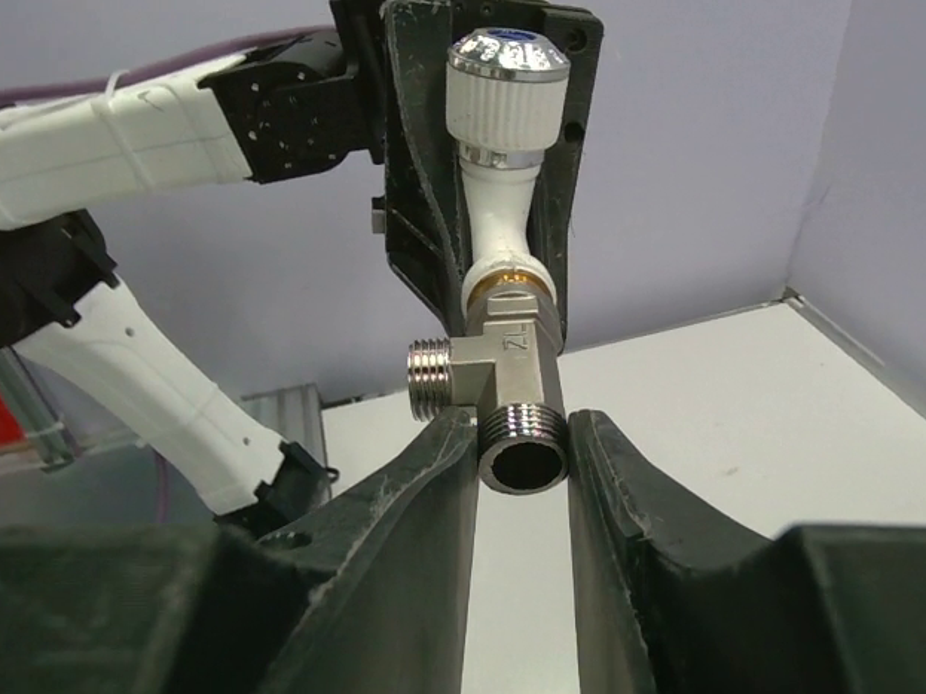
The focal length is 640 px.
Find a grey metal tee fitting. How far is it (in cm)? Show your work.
Location: (489, 370)
Edges: (409, 392), (559, 384)
Apparent span = √((559 − 409)² + (392 − 384)²) = 150 px
Real span ≈ 3.6 cm
Distance = focal length × real span ÷ apparent span = 640 × 3.6 ÷ 150 = 15.4 cm
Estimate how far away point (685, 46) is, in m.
0.743
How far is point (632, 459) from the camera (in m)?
0.106
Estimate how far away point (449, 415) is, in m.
0.134
